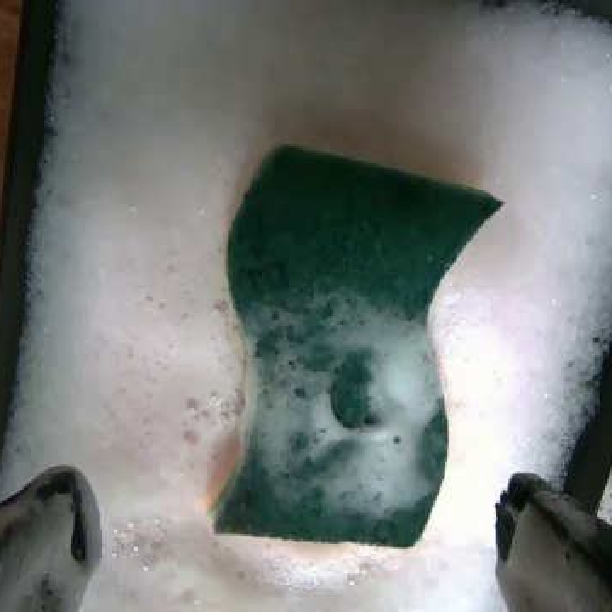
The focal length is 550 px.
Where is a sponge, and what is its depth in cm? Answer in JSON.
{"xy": [340, 306], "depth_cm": 15.5}
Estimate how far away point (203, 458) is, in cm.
17.2
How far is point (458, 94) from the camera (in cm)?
15.6
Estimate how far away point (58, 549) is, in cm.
8.6
